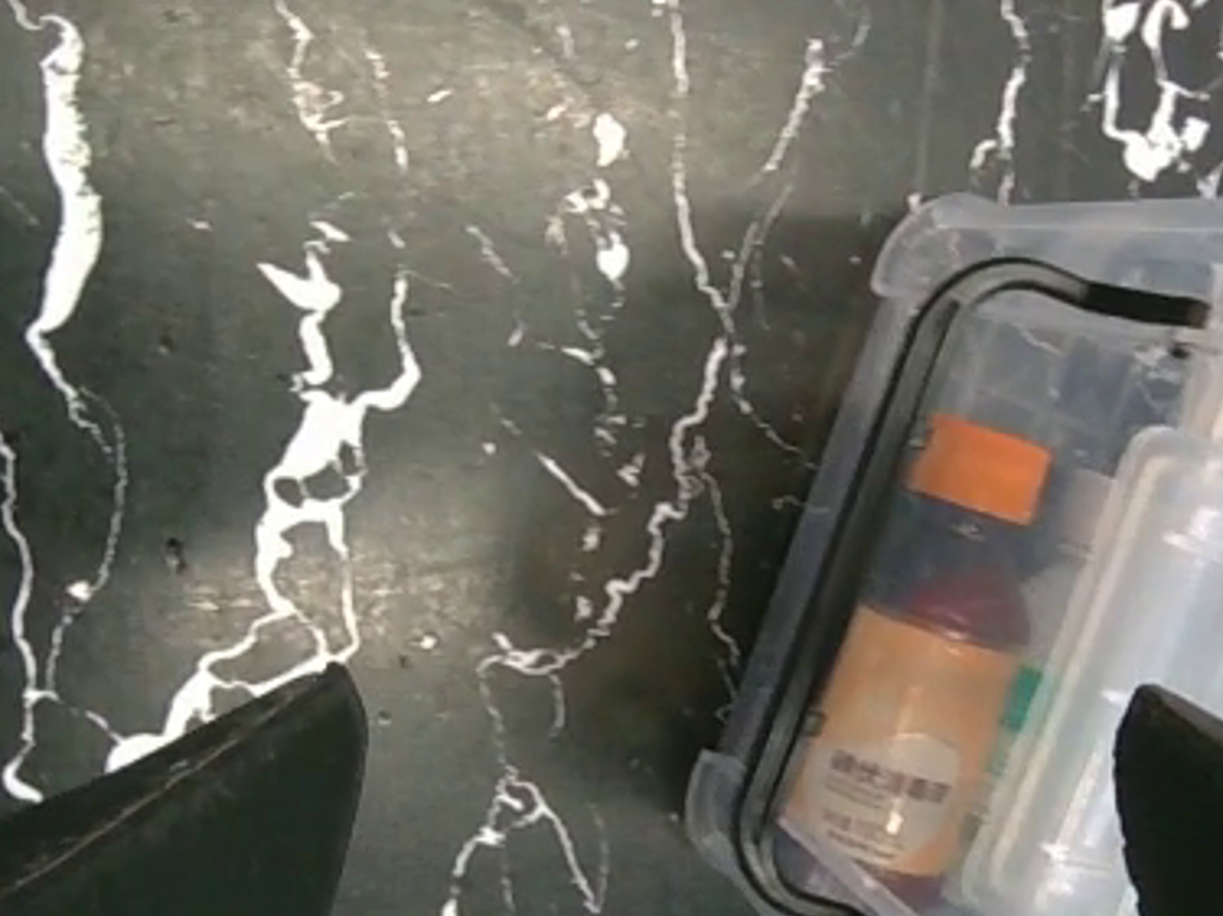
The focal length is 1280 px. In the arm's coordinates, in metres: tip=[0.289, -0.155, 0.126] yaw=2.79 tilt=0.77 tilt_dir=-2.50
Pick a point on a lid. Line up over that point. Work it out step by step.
Lid: pixel (983, 471)
Going straight down, the gripper lands at: (469, 515)
Offset right in the image ≈ 0.092 m
Offset up in the image ≈ 0.007 m
Image right, in the arm's axes = (cos(yaw), sin(yaw)) = (cos(2.79), sin(2.79)) = (-0.939, 0.344)
Image up, in the arm's axes = (-sin(yaw), cos(yaw)) = (-0.344, -0.939)
Move = offset right × image right + offset up × image up = 0.092 × (-0.939, 0.344) + 0.007 × (-0.344, -0.939) = (-0.089, 0.025) m
New position = tip + move = (0.289, -0.155) + (-0.089, 0.025) = (0.200, -0.130) m
Distance to move = √((-0.089)² + 0.025²) = 0.092 m
Lined up before the move (within 0.02 m)? 0.092 ≥ 0.02, so no
